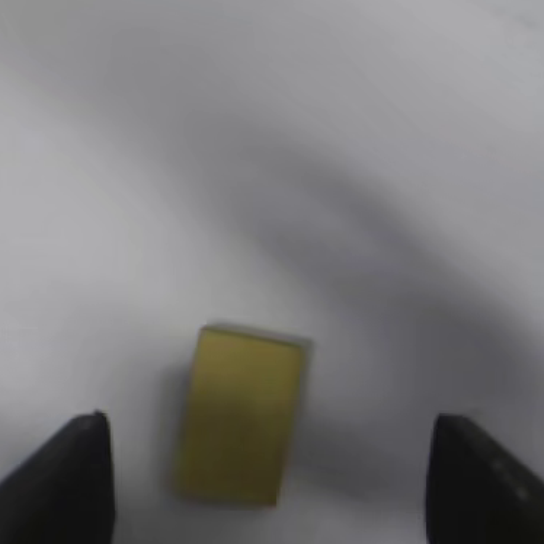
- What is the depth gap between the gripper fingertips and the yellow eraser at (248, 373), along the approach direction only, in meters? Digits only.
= 0.024
